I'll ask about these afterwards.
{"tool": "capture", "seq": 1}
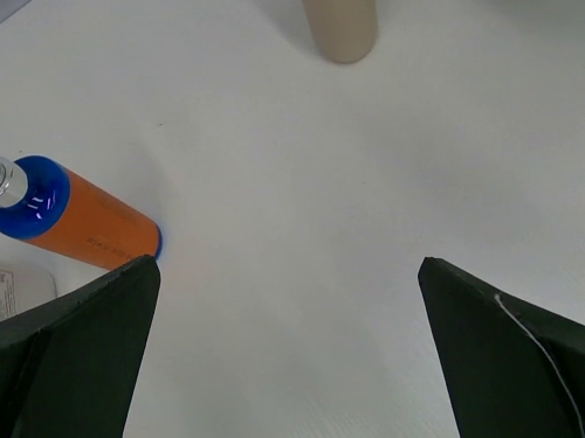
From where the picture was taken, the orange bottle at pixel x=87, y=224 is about 311 millimeters away.
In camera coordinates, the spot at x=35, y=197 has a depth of 281 millimeters.
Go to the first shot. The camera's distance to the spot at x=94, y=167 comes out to 450 millimeters.
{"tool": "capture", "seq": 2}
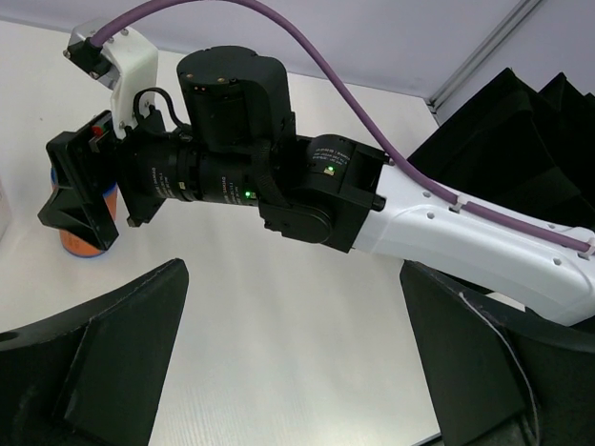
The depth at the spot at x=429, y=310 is 122 millimeters.
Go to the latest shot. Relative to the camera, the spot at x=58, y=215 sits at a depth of 321 millimeters.
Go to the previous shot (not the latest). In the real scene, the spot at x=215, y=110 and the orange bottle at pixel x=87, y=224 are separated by 179 millimeters, point to point.
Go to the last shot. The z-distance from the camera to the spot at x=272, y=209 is 268 millimeters.
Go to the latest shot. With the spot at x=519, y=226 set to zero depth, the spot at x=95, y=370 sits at -178 millimeters.
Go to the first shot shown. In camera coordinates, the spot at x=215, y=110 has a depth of 437 millimeters.
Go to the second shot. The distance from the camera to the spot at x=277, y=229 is 282 millimeters.
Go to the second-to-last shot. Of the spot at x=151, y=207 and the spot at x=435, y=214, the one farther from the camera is the spot at x=151, y=207.
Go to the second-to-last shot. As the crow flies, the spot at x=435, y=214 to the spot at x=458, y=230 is 21 millimeters.
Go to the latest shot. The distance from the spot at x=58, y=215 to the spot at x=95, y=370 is 290 millimeters.
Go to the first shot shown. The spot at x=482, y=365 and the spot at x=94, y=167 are 429 millimeters apart.
